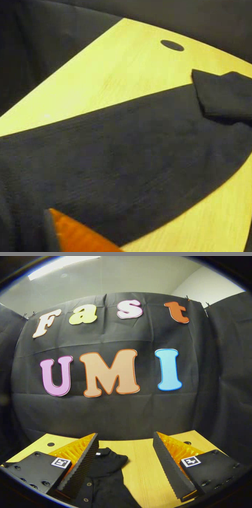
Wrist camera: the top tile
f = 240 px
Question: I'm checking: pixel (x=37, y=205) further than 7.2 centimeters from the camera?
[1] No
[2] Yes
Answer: 2

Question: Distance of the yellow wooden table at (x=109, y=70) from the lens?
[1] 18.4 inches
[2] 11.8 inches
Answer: 2

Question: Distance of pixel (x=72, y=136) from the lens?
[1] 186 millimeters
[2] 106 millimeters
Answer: 1

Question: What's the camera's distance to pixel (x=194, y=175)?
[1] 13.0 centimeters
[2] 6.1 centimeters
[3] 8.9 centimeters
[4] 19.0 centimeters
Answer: 4

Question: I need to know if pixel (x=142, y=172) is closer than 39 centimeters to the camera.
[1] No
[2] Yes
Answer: 2

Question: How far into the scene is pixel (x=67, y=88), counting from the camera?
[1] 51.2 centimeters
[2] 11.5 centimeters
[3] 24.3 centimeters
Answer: 3

